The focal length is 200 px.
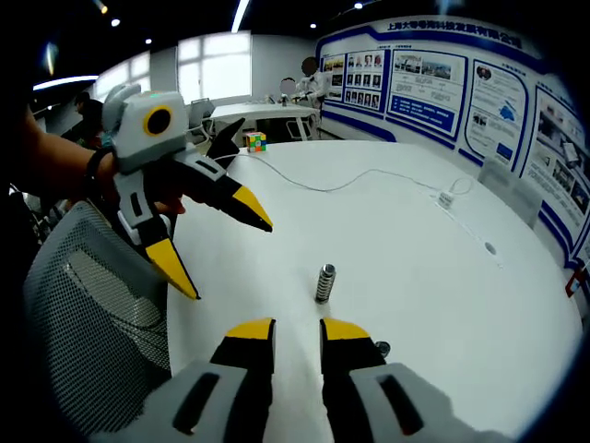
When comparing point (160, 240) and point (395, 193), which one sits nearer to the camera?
point (160, 240)

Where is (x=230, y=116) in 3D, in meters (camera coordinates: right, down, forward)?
(-0.685, -1.110, 1.626)

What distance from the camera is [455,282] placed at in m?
0.220

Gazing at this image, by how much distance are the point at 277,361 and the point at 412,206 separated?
0.395 metres

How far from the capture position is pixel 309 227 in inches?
12.20

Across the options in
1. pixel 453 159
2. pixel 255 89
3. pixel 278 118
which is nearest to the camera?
pixel 453 159

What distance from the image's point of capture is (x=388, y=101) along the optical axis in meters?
2.138

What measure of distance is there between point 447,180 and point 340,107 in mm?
3447

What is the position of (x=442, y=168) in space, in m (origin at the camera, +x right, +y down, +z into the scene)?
(0.638, -0.263, 0.656)

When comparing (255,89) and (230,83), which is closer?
(230,83)

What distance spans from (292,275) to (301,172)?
12.22 inches

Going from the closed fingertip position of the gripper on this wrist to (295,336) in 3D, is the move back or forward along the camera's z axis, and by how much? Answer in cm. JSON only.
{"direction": "forward", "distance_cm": 5.1}

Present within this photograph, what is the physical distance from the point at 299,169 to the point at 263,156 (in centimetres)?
14.8

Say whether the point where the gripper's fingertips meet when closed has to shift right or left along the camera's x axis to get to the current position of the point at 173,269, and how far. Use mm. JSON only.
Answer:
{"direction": "left", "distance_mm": 88}

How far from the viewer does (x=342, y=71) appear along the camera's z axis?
2.730 m

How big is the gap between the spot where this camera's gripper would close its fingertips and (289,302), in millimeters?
87

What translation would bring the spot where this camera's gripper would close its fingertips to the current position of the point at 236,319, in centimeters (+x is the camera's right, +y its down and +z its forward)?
(-7.1, 3.8, 6.1)

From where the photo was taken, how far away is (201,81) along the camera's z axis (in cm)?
286.7

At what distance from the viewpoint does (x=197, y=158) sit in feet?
0.547

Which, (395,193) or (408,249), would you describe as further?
(395,193)

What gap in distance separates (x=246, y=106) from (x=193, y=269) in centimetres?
277.1

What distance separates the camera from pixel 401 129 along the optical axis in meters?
2.135

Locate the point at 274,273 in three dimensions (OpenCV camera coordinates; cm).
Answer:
(-3.1, 5.8, 23.9)

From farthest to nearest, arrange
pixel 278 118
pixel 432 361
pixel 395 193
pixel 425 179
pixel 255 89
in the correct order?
pixel 255 89 > pixel 278 118 > pixel 425 179 > pixel 395 193 > pixel 432 361

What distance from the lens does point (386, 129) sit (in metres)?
2.394

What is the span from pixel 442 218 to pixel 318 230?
0.975 feet

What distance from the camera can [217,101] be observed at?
3.311 meters
